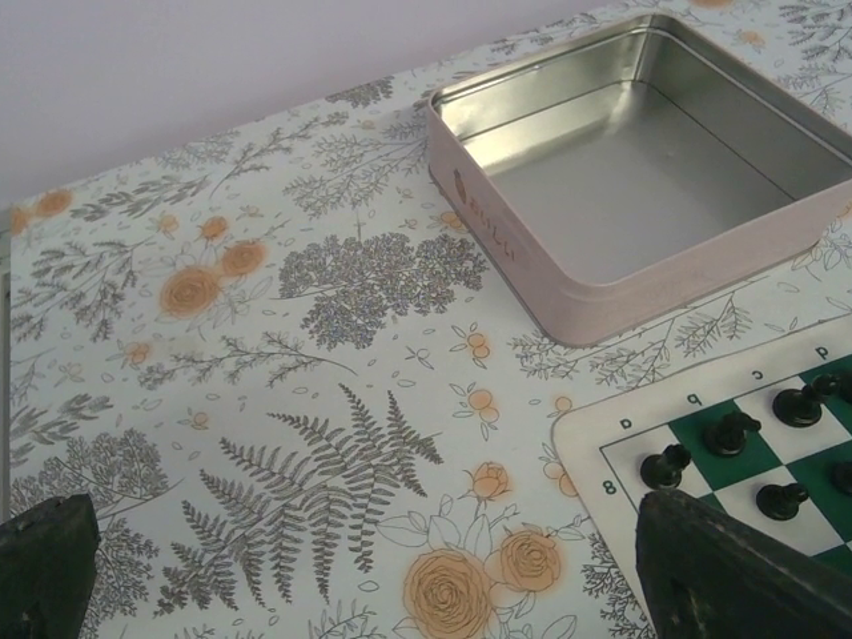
Prompt: the metal tin how wide
Reply in plain English.
Response: Side to side, the width of the metal tin is about 19.5 cm.

Prompt: The pawn at column 795, row 402 — depth? Reply in plain English.
Response: Relative to the camera, the pawn at column 795, row 402 sits at a depth of 27.7 cm.

Prompt: How much distance separates the camera from the metal tin? Reply in plain English.
Response: The metal tin sits 38.4 cm from the camera.

Prompt: Based on this photo, what's the distance between the metal tin at column 638, row 172 and the pawn at column 795, row 402? Reply in plain English.
Response: Measured point to point, the metal tin at column 638, row 172 and the pawn at column 795, row 402 are 17.6 cm apart.

